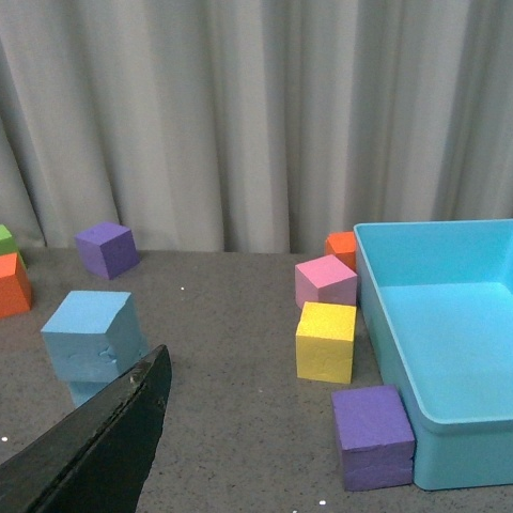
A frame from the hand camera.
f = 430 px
In the real world, how wide is the purple cube? (Unit: mm)
60 mm
Which is the more faraway one, the blue bin or the blue blocks?
the blue bin
Please tell me the depth of the desk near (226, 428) as seen from the camera. (Unit: mm)
416 mm
